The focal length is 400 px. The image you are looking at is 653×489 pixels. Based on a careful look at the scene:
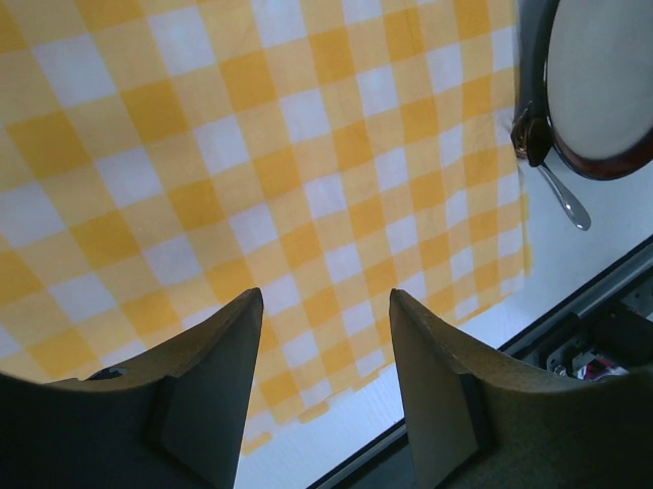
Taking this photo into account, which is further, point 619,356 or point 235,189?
point 619,356

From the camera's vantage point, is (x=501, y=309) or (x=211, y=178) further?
(x=501, y=309)

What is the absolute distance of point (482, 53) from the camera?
261mm

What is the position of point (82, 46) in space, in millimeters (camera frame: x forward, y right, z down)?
(173, -108, -90)

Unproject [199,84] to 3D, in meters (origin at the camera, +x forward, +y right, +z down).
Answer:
(0.198, -0.065, -0.083)

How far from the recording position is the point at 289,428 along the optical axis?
0.321 meters

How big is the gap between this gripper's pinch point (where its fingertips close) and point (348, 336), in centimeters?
16.7

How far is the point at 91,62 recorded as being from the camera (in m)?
0.177

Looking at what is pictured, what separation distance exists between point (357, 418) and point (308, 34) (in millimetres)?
305

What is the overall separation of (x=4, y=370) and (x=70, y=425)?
22.3 cm

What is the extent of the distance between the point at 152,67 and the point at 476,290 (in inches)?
11.67

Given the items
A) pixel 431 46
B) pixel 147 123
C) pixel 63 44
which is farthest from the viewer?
pixel 431 46

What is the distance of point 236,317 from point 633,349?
18.84 inches

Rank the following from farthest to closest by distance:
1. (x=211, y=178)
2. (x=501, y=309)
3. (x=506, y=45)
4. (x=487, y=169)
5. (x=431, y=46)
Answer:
(x=501, y=309) → (x=487, y=169) → (x=506, y=45) → (x=431, y=46) → (x=211, y=178)

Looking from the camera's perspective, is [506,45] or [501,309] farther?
[501,309]

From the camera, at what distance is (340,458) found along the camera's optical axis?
1.218 feet

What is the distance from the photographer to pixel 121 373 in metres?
0.073

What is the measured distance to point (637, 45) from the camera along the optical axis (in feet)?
1.035

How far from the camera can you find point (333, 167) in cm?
24.6

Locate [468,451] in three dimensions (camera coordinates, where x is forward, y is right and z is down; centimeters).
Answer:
(6.6, 2.3, 3.3)

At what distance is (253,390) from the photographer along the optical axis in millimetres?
289

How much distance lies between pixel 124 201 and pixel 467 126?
0.223 m

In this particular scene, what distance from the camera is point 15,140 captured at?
0.579ft

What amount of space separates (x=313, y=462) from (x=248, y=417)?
9.9 centimetres

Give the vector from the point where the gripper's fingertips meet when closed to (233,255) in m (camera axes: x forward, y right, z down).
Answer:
(0.092, -0.056, -0.015)

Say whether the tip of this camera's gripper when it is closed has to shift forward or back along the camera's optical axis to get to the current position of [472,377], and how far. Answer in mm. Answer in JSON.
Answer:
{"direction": "back", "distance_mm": 80}

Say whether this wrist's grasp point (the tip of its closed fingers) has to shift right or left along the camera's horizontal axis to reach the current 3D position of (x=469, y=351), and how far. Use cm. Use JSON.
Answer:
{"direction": "right", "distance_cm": 3.2}
